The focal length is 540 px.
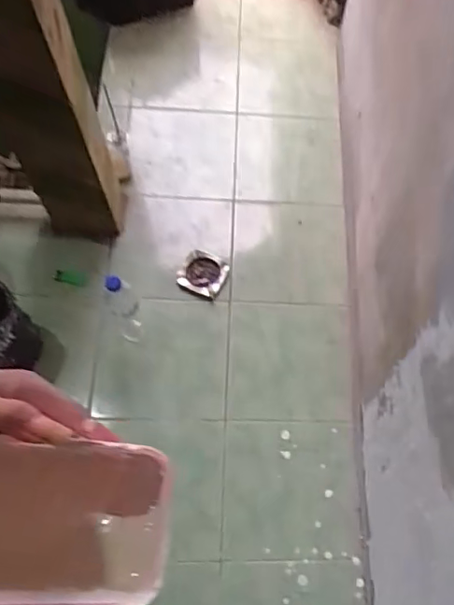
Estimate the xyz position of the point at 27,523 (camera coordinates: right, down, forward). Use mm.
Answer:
(-162, 183, 453)

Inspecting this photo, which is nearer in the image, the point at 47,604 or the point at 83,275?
the point at 47,604

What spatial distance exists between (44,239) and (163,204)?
0.300 m

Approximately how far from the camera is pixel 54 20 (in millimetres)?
934

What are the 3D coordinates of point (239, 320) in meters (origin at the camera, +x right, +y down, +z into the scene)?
(0.035, 0.048, 1.331)

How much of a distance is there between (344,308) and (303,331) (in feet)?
0.383

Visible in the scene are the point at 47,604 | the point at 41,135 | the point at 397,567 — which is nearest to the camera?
the point at 47,604

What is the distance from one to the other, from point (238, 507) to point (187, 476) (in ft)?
0.431

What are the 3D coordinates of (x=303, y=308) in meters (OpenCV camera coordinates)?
(0.189, 0.017, 1.311)

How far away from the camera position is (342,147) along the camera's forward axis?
1.380 m

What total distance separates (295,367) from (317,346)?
0.235ft

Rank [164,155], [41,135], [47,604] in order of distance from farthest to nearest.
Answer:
[164,155] > [41,135] > [47,604]

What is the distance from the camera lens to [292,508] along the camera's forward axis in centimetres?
112.4

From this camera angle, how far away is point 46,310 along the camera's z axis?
1377 mm

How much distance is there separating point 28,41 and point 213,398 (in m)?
0.743

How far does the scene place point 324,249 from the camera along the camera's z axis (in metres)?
1.398

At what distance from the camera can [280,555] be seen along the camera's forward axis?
1.079 metres

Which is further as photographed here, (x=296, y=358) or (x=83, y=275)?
(x=83, y=275)

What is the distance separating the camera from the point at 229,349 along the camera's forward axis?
128.2 centimetres

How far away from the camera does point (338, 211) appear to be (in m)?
1.383

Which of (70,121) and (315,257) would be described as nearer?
(70,121)

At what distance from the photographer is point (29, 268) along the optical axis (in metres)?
1.402

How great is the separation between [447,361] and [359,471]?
0.514 metres
